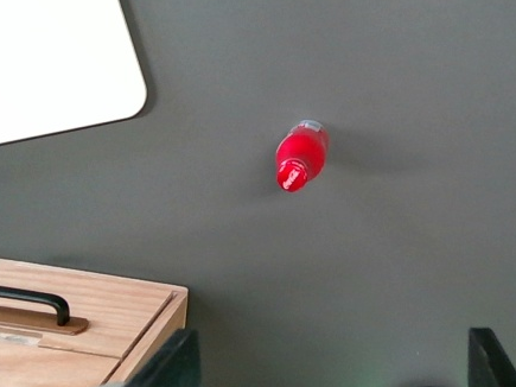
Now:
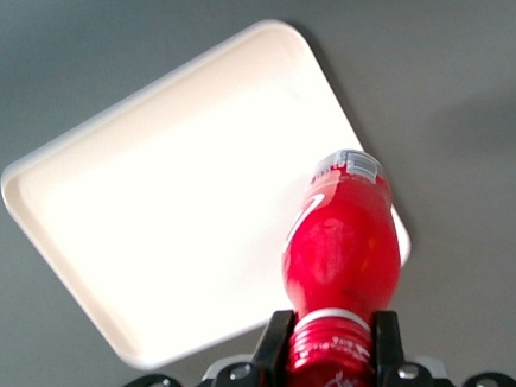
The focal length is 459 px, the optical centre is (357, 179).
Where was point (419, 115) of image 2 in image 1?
out of view
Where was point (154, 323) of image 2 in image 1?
out of view
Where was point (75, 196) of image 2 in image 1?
out of view
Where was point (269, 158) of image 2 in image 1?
out of view
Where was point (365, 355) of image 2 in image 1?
moved
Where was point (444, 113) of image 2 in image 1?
[186, 1]
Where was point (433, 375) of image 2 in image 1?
on the gripper
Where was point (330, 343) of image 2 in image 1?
moved
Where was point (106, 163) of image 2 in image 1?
out of view
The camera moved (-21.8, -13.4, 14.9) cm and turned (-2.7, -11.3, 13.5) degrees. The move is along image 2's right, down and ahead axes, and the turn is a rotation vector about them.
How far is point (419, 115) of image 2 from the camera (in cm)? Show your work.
Match in image 1: out of view, so can't triangulate
Depth by eye ≈ 41.2 cm
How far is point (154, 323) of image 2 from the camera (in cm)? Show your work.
Match in image 1: out of view, so can't triangulate
Depth by eye ≈ 49.9 cm
